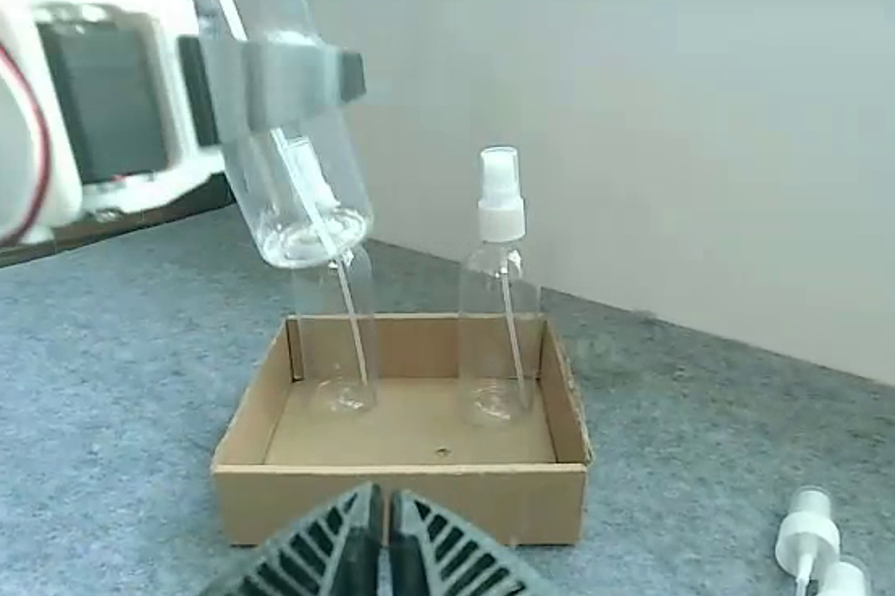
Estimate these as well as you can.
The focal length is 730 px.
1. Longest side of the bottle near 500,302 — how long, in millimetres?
143
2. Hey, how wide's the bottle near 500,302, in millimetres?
39
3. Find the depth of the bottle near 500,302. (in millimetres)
363
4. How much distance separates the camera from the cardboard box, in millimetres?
291
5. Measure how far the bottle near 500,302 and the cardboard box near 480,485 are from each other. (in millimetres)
108
